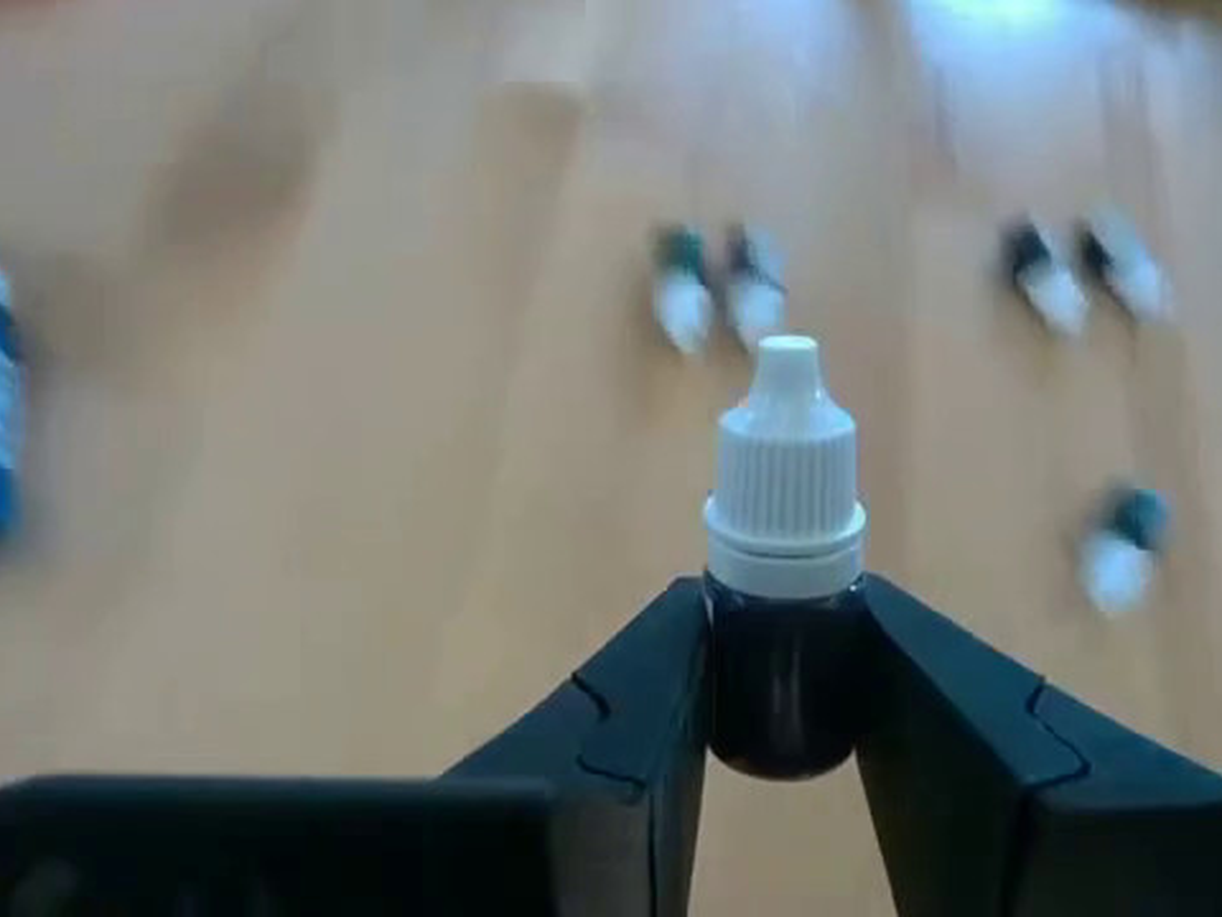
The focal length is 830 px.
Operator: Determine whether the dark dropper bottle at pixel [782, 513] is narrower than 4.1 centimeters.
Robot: yes
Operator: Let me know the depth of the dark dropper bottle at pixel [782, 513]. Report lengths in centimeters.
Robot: 8.9
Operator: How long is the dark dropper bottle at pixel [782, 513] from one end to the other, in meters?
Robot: 0.049
